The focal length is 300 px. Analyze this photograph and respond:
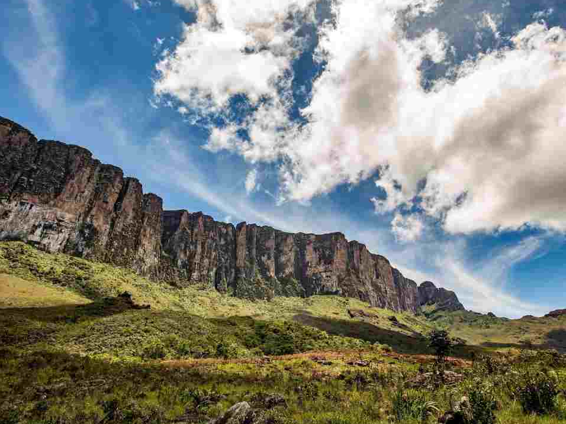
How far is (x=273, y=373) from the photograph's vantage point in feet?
93.6

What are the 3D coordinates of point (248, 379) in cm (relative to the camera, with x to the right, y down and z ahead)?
(-274, 1386, 2526)

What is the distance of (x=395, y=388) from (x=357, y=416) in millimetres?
8020

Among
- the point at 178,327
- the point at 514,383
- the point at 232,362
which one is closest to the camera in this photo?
the point at 514,383

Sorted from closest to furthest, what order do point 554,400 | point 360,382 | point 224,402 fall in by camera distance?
point 554,400 < point 224,402 < point 360,382

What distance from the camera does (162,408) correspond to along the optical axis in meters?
15.9

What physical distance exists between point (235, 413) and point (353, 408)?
17.8 ft

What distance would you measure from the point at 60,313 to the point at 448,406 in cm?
7689

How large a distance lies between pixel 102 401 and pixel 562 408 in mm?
20643

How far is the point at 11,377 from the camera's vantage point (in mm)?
21883

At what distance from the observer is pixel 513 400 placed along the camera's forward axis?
11.1 meters

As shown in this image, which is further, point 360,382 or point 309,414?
point 360,382

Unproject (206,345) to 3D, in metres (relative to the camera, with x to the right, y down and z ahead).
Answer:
(-13.66, 24.51, 56.49)

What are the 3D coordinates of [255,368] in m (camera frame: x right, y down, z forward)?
(-2.75, 16.50, 32.13)

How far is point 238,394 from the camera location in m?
19.6

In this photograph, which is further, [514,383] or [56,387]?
[56,387]

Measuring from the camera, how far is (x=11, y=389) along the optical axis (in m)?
19.2

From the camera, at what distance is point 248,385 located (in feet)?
75.8

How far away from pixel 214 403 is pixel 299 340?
2581 inches

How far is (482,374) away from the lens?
18.5 metres

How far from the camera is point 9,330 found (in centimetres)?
4526

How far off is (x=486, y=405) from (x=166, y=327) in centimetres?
5889
